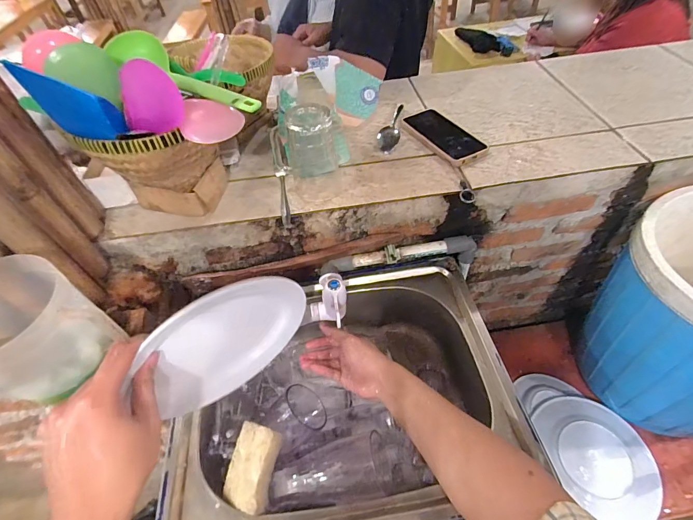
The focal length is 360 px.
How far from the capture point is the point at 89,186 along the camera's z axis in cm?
54.9

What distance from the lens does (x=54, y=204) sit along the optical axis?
0.47 metres

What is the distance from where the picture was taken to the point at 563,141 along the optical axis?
619mm

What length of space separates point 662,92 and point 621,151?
0.20 metres

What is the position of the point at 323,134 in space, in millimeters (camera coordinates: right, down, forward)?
(-32, -176, 508)

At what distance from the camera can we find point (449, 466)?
1.383 feet

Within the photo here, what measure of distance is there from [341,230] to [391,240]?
0.09m

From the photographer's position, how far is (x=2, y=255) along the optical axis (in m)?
0.42

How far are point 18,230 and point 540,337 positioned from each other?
3.288 feet

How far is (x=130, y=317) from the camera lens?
520 millimetres

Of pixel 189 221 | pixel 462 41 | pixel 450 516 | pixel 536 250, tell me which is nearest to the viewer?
pixel 450 516

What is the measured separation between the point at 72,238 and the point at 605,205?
841mm

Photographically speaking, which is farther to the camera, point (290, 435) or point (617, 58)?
point (617, 58)

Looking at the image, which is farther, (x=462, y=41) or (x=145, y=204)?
(x=462, y=41)

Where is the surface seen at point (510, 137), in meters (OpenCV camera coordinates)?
(0.292, -0.218, 0.649)

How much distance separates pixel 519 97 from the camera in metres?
0.73

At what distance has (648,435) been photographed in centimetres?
75.9

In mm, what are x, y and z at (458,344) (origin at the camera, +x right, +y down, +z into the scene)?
(187, 140, 603)

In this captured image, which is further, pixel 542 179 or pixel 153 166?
pixel 542 179

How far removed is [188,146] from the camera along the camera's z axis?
455mm

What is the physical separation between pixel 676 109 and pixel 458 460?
0.67m

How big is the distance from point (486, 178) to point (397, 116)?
0.22 m

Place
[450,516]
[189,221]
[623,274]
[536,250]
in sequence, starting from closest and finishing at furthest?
[450,516] < [189,221] < [623,274] < [536,250]
